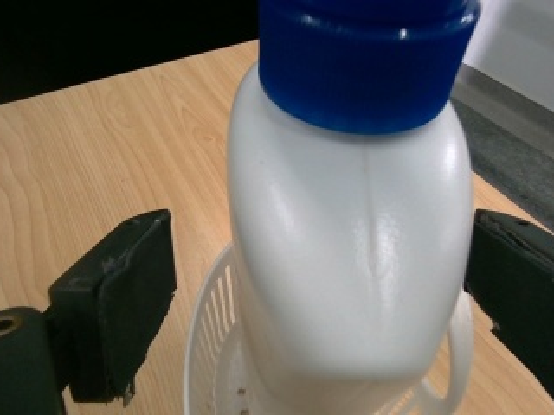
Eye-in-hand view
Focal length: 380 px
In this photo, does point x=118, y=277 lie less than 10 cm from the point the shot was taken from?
Yes
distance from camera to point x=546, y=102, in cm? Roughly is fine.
131 cm
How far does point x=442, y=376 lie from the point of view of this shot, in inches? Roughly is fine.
9 in
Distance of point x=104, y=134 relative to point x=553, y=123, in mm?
1505 mm
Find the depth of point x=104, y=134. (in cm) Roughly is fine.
39 cm
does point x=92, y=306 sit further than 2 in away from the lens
Yes
